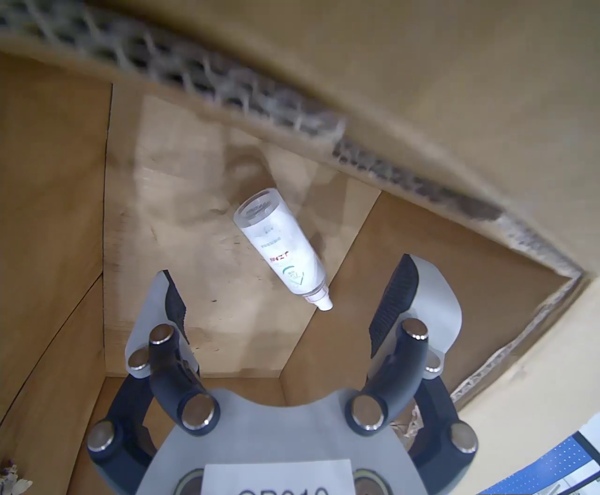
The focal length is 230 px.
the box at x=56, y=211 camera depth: 111 millimeters.
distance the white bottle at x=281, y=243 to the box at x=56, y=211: 131 millimeters.
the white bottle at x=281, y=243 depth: 174 millimeters.
